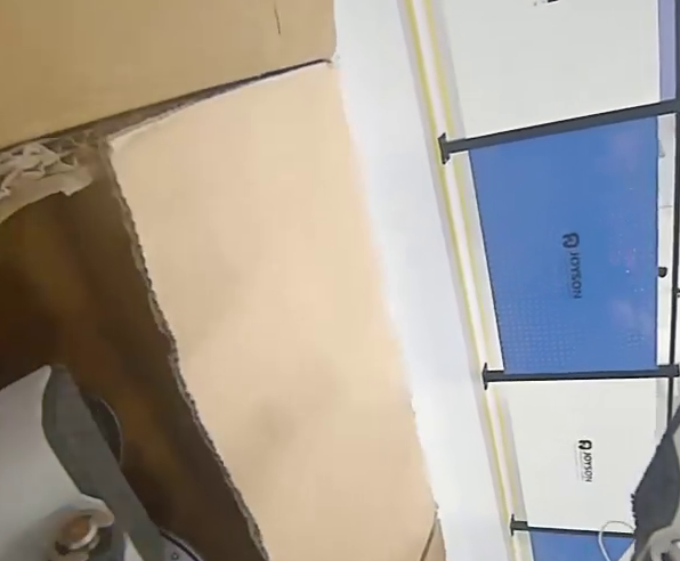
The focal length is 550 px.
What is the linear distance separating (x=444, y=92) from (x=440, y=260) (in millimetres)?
823

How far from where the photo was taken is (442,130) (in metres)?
2.96

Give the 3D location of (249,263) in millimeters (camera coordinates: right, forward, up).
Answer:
(-24, 153, 4)

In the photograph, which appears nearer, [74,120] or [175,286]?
[74,120]

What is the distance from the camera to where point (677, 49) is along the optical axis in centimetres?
236.5

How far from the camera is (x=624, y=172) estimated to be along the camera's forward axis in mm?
2665

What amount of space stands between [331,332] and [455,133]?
293.2 centimetres

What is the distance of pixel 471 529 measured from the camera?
3.19m

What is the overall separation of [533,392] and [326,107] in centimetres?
352.8

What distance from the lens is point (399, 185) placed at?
2.59 metres

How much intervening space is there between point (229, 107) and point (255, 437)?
8.6 cm

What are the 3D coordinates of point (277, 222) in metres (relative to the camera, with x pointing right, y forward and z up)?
(-0.018, 0.165, 0.016)

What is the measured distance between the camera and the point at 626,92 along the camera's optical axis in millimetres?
2517

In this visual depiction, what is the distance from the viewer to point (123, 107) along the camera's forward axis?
112 millimetres

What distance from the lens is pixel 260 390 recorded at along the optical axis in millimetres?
156

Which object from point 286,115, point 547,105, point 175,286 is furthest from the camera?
point 547,105

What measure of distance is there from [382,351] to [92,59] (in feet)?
0.49

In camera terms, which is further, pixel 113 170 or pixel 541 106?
pixel 541 106

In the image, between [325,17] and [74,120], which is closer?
[74,120]

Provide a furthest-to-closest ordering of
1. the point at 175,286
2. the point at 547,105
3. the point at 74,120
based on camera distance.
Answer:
the point at 547,105 → the point at 175,286 → the point at 74,120

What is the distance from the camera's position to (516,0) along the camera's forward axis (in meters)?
2.55

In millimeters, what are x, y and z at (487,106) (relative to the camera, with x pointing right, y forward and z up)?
(731, 2816, 852)

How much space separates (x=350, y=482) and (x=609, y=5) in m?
2.77
